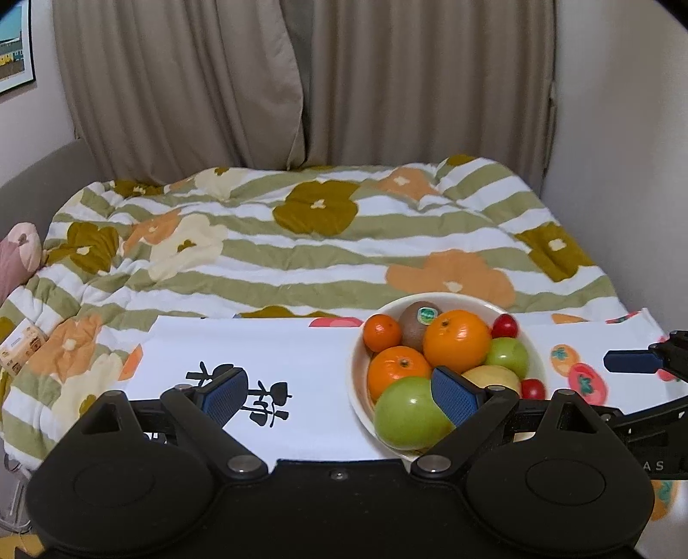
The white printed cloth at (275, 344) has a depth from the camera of fourteen inches.
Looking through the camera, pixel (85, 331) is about twenty-four inches away.
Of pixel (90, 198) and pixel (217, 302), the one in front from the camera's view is pixel (217, 302).
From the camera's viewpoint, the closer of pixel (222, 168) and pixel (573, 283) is pixel (573, 283).
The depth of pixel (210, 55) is thirty-four inches.
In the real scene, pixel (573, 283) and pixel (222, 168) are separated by forty-eight inches, point to point.
